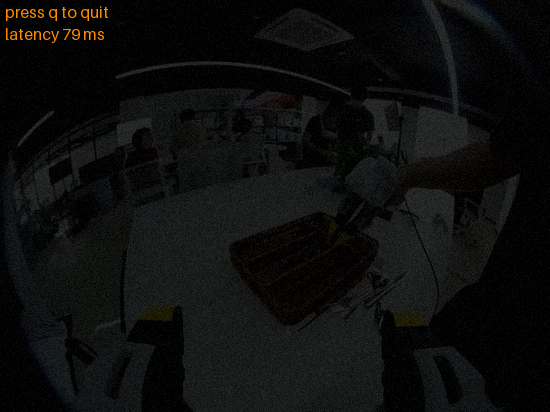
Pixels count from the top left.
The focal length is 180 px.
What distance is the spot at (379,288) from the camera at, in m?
about 0.4 meters
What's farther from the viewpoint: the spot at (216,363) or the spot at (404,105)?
the spot at (404,105)
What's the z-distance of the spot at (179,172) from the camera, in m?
about 1.0 meters
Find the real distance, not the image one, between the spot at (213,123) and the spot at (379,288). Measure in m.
about 5.0 meters
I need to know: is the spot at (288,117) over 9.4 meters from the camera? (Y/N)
N
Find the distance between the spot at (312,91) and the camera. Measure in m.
about 4.6 meters
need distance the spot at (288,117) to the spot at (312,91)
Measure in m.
about 1.3 meters
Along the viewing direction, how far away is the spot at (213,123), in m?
about 4.0 meters
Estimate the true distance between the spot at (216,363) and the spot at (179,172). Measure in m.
about 1.2 meters
